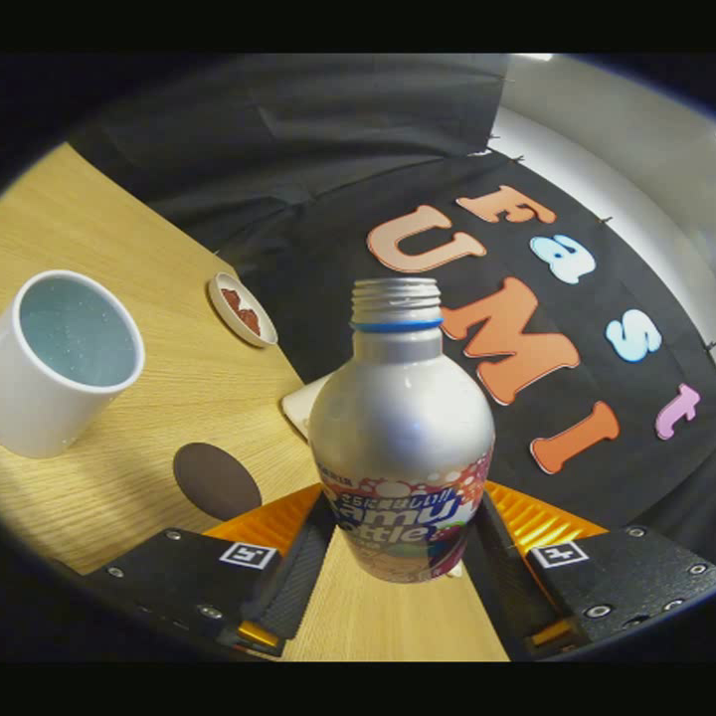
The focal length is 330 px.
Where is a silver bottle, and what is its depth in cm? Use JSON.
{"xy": [399, 421], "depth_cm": 9.3}
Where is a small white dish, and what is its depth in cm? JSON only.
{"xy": [231, 316], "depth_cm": 51.5}
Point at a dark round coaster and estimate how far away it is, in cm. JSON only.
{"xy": [213, 478], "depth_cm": 25.6}
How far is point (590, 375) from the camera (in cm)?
79.9
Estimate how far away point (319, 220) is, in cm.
91.1
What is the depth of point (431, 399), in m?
0.097
